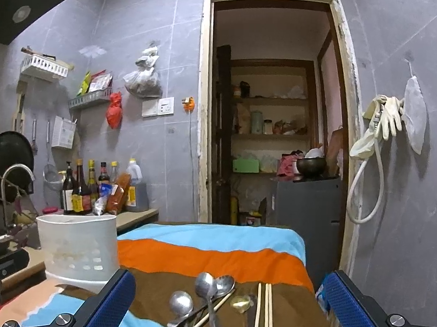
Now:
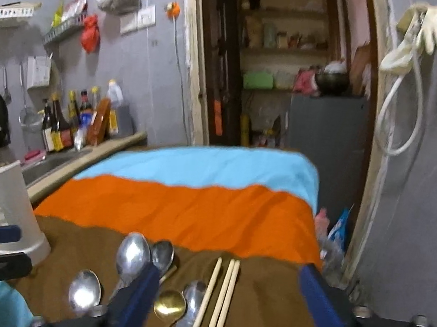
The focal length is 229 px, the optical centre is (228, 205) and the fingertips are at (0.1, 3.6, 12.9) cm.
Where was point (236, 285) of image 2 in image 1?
[272, 294]
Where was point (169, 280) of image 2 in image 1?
[233, 295]
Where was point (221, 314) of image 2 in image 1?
[269, 306]
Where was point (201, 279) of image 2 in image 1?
[252, 293]
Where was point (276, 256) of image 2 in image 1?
[288, 282]
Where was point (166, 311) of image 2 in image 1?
[241, 304]
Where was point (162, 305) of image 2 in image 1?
[236, 303]
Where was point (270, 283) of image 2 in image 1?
[289, 293]
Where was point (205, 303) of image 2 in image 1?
[259, 302]
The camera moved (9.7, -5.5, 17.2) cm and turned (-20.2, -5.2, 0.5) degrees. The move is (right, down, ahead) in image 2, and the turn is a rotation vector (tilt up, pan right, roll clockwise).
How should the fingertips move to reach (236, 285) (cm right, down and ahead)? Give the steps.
Match in image 1: (272, 294)
Lens distortion: too large to triangulate
Depth by eye ≈ 19.8 cm
Right of the camera ≈ 0.7 cm
Down from the camera ≈ 7.3 cm
From the fingertips = (right, down, depth) − fingertips = (0.7, 7.3, 19.8) − (0.1, 3.6, 12.9) = (0.6, 3.7, 6.9) cm
Between the fingers? no
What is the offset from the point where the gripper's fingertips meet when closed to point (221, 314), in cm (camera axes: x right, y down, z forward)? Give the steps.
Match in image 1: (269, 306)
Lens distortion: large, but it mostly cancels out here
Without the rotation = (269, 306) rotated by (20.2, 5.2, -0.5) degrees = (287, 220)
Shift in y = 220 − 314 = -94 px
Pixels from centre = 220 − 205 = 15 px
Depth = (focal length × move down − pixels from centre × move ahead) ÷ shift = (229 × (-5.5) − 15 × 17.2) ÷ (-94) = (-1259.5 − 258) ÷ (-94) = -1517.5 ÷ (-94) = 16.1 cm
Right of the camera ≈ -0.5 cm
Down from the camera ≈ 8.4 cm
From the fingertips = (right, down, depth) − fingertips = (-0.5, 8.4, 16.1) − (0.1, 3.6, 12.9) = (-0.6, 4.8, 3.2) cm
Between the fingers? no
